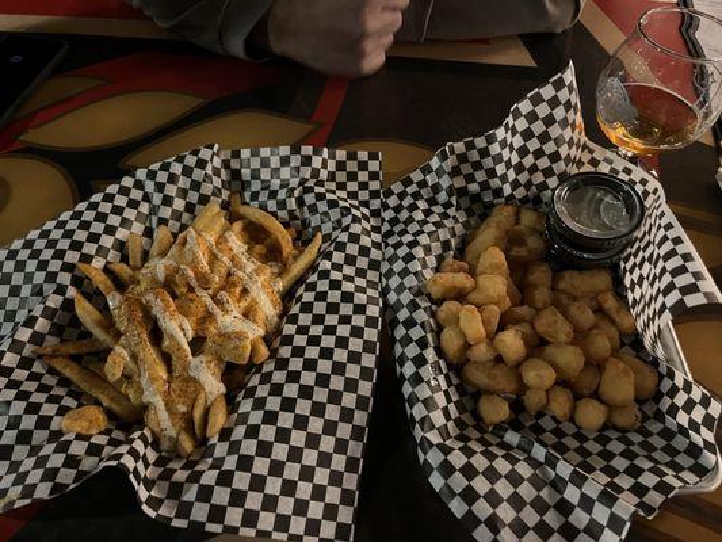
Tell me the width of the plastic cup of dipping sauce at (x=592, y=220) in the real world. (Unit: cm) A rough figure will do.
Answer:
7
The seasoned french fry at (x=95, y=388) — real length (cm)? A rough figure will do.
Answer:
7
Now find how far the plastic cup of dipping sauce at (x=592, y=220) is from the seasoned french fry at (x=95, y=388). (Unit: cm) A rough figure will do.
Answer:
36
For a 2.5 centimetres opening, is the seasoned french fry at (x=95, y=388) narrow enough?
Answer:
yes
Could you estimate how far the plastic cup of dipping sauce at (x=592, y=220) is from the camera (cm)? A rough figure will do.
Answer:
69
